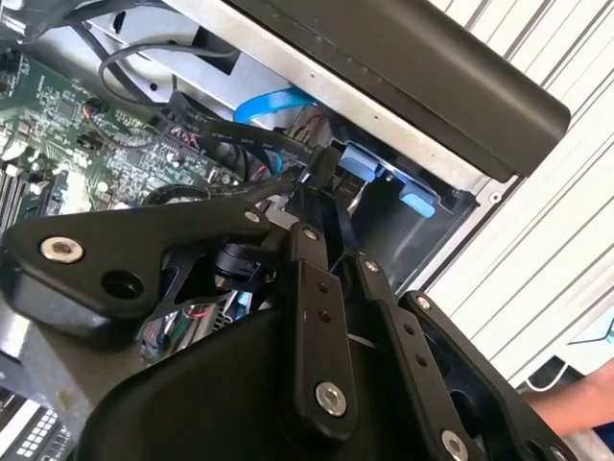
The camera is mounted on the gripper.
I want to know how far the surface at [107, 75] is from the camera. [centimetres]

28.9 cm.

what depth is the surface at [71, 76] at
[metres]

0.289 m.

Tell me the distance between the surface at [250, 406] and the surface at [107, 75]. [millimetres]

304 mm.

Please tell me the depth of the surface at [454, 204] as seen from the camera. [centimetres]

17.3 cm.

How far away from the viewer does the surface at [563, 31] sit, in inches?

10.8 in.

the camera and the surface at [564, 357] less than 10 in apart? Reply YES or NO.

NO.

